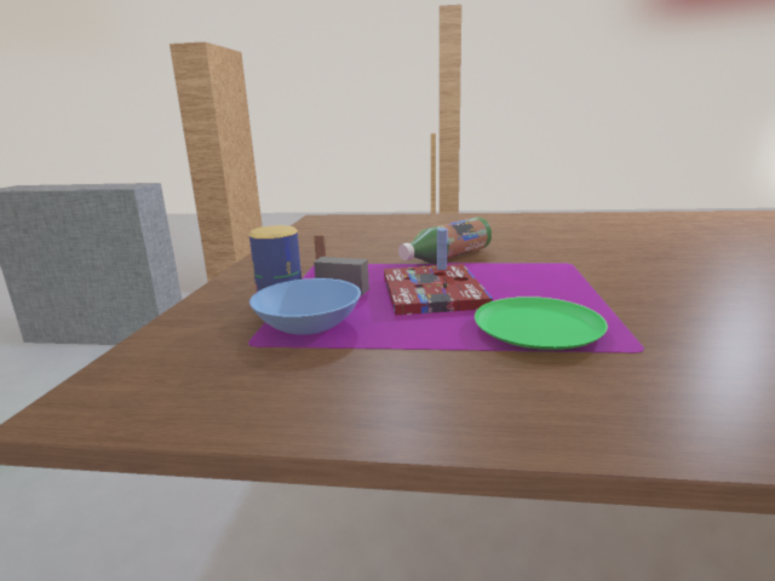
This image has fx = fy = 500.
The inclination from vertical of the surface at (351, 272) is 0°.
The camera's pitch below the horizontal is 19°.
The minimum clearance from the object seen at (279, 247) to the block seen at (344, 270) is 2.2 cm.
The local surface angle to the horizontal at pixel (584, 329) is 1°.
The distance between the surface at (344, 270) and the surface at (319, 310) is 9.4 cm.
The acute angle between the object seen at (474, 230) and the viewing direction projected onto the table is 51°.
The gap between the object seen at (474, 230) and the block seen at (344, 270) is 11.5 cm.
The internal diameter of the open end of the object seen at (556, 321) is 16.1 cm.
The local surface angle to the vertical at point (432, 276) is 87°.
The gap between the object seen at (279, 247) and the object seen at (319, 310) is 2.6 cm.
